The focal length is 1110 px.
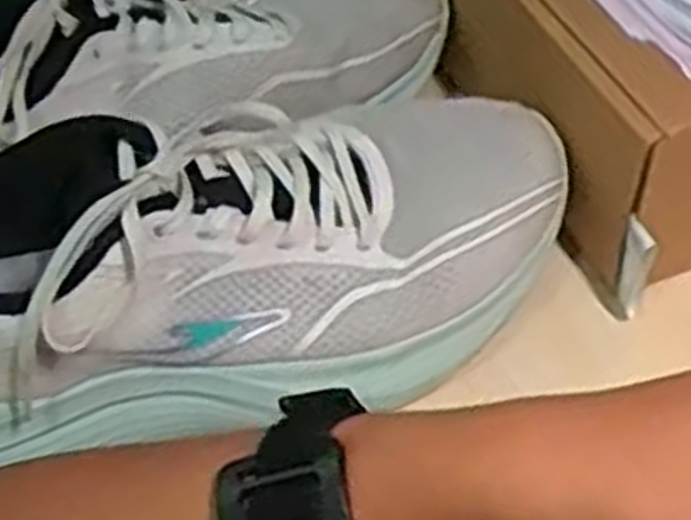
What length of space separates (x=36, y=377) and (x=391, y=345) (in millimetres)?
127

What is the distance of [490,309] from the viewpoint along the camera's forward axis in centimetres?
41.9

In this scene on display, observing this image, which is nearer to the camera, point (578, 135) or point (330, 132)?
point (330, 132)

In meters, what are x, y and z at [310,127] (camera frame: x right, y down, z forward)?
(-0.014, -0.050, 0.424)

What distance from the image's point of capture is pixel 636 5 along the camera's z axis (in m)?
0.43

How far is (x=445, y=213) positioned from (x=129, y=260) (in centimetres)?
12.4

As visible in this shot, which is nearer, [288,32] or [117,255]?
[117,255]

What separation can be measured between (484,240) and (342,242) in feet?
0.17

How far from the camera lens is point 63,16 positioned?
0.44m

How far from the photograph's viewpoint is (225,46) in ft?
1.50

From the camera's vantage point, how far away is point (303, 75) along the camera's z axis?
46.7 cm

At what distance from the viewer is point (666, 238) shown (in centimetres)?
44.1

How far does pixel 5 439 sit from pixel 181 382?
64 millimetres

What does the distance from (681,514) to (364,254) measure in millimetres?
184

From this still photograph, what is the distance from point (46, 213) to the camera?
16.14 inches

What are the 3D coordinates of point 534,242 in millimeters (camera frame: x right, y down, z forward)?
(71, -6, 421)

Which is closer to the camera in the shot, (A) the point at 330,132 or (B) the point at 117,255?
(B) the point at 117,255

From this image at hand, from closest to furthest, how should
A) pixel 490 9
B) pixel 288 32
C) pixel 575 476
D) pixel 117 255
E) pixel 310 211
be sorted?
pixel 575 476, pixel 117 255, pixel 310 211, pixel 288 32, pixel 490 9

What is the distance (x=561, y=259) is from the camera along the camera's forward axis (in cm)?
46.3

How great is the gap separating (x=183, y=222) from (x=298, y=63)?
12.0 cm

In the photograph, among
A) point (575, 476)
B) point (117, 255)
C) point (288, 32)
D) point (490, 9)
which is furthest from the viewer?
point (490, 9)

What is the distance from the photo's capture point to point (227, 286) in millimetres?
384

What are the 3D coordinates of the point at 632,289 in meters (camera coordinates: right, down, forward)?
(0.110, 0.012, 0.433)
